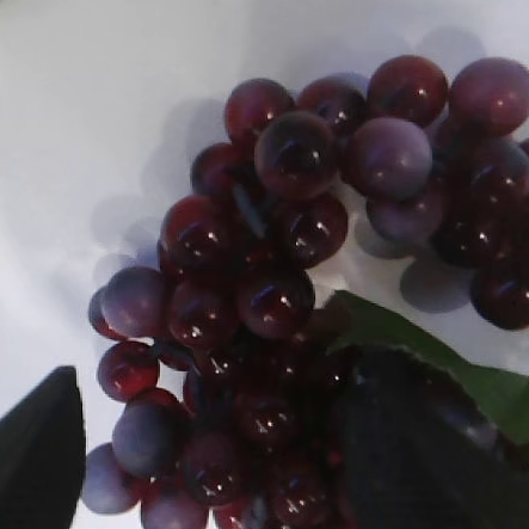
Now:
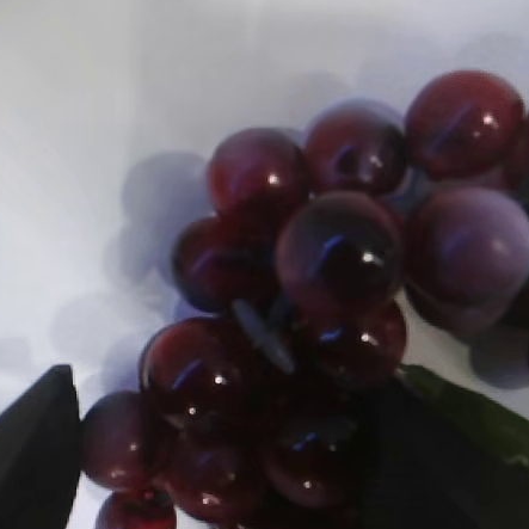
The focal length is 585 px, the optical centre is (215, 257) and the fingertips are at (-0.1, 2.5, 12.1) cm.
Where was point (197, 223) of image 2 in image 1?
[214, 146]
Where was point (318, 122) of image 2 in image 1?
[309, 84]
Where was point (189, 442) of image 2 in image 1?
[184, 291]
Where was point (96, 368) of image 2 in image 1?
[125, 250]
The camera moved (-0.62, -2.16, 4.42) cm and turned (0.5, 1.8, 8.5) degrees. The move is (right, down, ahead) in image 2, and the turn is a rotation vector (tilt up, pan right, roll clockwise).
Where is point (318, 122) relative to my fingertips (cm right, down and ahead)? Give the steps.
Match in image 1: (309, 84)
Lens distortion: small
Without the rotation = (309, 84) rotated by (-0.5, -1.8, -8.5) degrees = (264, 80)
Shift in x = 264 - 318 = -54 px
Pixels from centre = 264 - 215 = 49 px
Depth = (focal length * move right - pixels from centre * move ahead) / shift = (585 * (-0.62) - 49 * 4.42) / (-54) = (-362.7 - 216.58) / (-54) = -579.28 / (-54) = 10.7 cm
Right of the camera = (x - centre x) * depth / focal length = (318 - 215) * 10.7 / 585 = 1.9 cm
Down from the camera = (y - centre y) * depth / focal length = (122 - 257) * 10.7 / 585 = -2.5 cm
Offset = (right, down, depth) - fingertips = (1.9, -2.5, 10.7) - (-0.1, 2.5, 12.1) = (2.0, -5.0, -1.4) cm
Between the fingers? no
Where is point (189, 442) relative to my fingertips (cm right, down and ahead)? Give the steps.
Match in image 1: (184, 291)
Lens distortion: small
Without the rotation = (184, 291) rotated by (-0.5, -1.8, -8.5) degrees = (171, 302)
Shift in y = 302 - 442 = -140 px
Pixels from centre = 302 - 257 = 45 px
Depth = (focal length * move down - pixels from centre * move ahead) / shift = (585 * (-2.16) - 45 * 4.42) / (-140) = (-1263.6 - 198.9) / (-140) = -1462.5 / (-140) = 10.4 cm
Right of the camera = (x - centre x) * depth / focal length = (189 - 215) * 10.4 / 585 = -0.5 cm
Down from the camera = (y - centre y) * depth / focal length = (442 - 257) * 10.4 / 585 = 3.3 cm
Offset = (right, down, depth) - fingertips = (-0.5, 3.3, 10.4) - (-0.1, 2.5, 12.1) = (-0.4, 0.8, -1.7) cm
Between the fingers? yes
